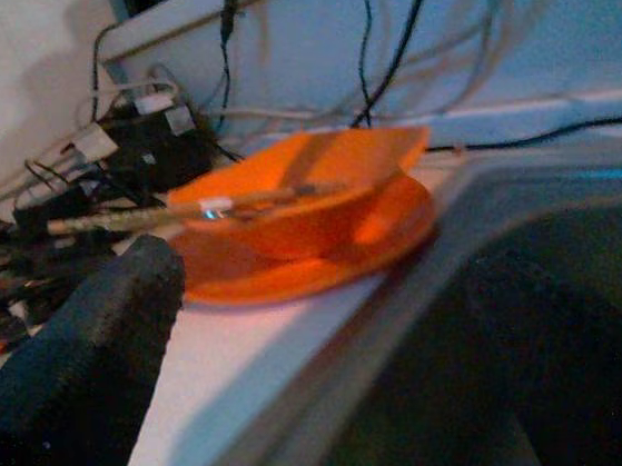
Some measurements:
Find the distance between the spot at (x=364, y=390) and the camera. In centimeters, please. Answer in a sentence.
The distance between the lens and the spot at (x=364, y=390) is 20.5 centimeters.
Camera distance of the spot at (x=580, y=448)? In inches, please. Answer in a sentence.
In camera coordinates, the spot at (x=580, y=448) has a depth of 2.7 inches.
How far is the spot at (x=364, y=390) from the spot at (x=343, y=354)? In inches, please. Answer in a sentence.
Measured point to point, the spot at (x=364, y=390) and the spot at (x=343, y=354) are 1.0 inches apart.
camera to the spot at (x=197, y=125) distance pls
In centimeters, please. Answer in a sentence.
The spot at (x=197, y=125) sits 63.6 centimeters from the camera.
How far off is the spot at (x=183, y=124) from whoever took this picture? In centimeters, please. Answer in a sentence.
The depth of the spot at (x=183, y=124) is 61.7 centimeters.
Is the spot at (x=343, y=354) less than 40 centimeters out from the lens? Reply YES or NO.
YES
